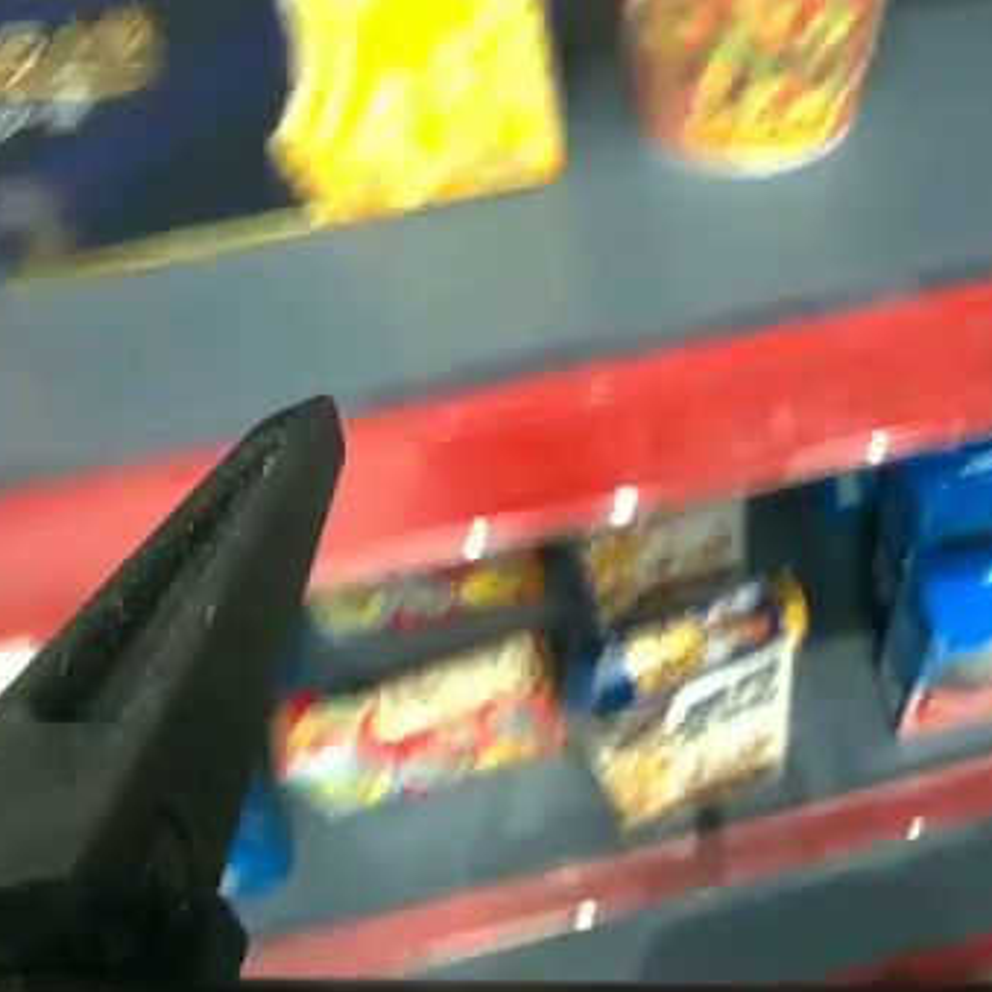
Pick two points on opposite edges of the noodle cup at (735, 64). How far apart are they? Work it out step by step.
Physical size ≈ 6.5 cm
Opposite edges: (630, 64), (867, 64)
Size in pixels = 867 − 630 = 237 px
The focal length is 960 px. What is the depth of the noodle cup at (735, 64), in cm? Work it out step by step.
Distance = focal length × physical size / size in pixels = 960 × 6.5 / 237 = 26.3 cm
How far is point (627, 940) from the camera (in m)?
0.623
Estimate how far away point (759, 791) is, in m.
0.594
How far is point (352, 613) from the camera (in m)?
0.644
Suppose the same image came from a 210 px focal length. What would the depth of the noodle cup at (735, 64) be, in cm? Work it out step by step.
Distance = focal length × physical size / size in pixels = 210 × 6.5 / 237 = 5.8 cm
